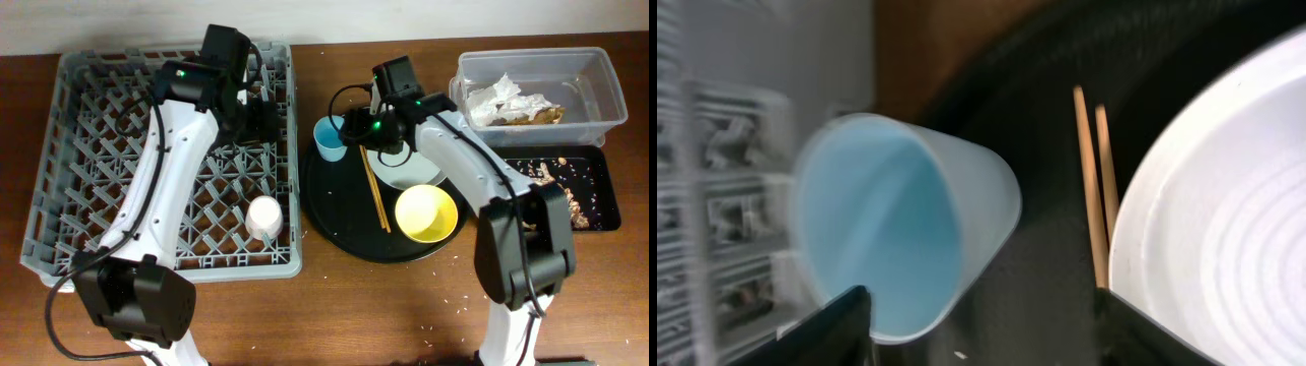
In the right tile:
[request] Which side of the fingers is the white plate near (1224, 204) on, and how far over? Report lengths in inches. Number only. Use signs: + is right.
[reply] +4.1
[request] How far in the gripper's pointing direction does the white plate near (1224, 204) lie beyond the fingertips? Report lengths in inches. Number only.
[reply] 2.0
